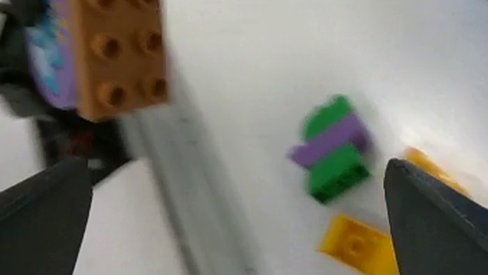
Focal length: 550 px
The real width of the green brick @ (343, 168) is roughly 4.7 cm.
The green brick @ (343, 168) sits 40.3 cm from the camera.
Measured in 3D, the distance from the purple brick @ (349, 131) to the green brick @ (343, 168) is 2.9 cm.
